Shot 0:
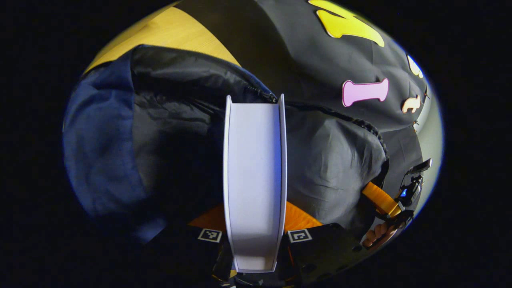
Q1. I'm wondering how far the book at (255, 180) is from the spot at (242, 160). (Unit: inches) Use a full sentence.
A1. A string stretched from the spot at (242, 160) to the book at (255, 180) would measure 0.6 in.

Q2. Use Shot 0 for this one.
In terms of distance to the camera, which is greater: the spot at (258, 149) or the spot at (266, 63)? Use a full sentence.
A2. Between the spot at (258, 149) and the spot at (266, 63), the object deeper in the scene is the spot at (266, 63).

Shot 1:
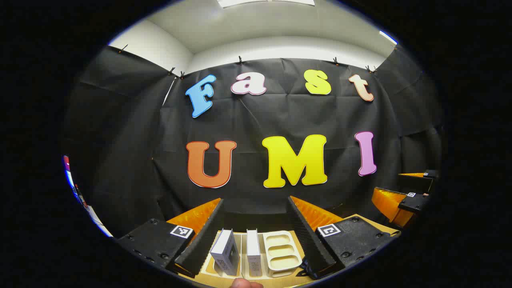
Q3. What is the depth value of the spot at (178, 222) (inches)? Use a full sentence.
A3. From where the picture was taken, the spot at (178, 222) is about 3.1 in away.

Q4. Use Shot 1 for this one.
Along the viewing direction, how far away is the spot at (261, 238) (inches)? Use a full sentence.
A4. Along the camera's viewing axis, the spot at (261, 238) is 12.6 in out.

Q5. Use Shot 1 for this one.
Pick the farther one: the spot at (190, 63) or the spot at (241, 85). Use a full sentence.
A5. Comparing the spot at (190, 63) with the spot at (241, 85), the object at greater depth is the spot at (190, 63).

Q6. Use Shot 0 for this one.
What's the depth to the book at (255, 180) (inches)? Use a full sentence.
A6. The z-distance from the camera to the book at (255, 180) is 3.0 in.

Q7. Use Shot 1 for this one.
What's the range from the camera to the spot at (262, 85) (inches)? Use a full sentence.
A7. The image puts the spot at (262, 85) at a depth of 26.9 in.

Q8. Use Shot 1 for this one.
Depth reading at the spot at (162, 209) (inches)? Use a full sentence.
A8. The estimated depth of the spot at (162, 209) from the camera is 20.9 in.

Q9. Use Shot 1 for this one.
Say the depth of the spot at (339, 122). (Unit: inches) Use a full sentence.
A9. The spot at (339, 122) is at a depth of 22.8 in.

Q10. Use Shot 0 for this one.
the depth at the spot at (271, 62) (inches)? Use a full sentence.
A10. The z-distance from the camera to the spot at (271, 62) is 13.0 in.

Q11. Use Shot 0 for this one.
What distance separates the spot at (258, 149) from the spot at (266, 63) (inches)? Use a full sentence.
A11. The spot at (258, 149) and the spot at (266, 63) are 16.1 in apart.

